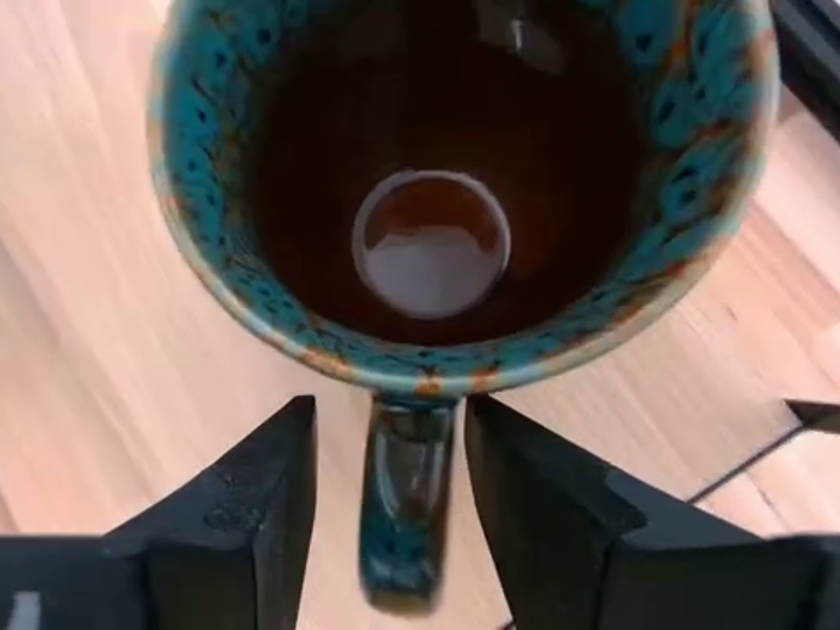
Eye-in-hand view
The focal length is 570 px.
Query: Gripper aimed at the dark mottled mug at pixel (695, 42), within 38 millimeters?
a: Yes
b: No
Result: b
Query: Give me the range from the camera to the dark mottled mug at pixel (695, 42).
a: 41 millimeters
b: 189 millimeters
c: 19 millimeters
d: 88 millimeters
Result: d
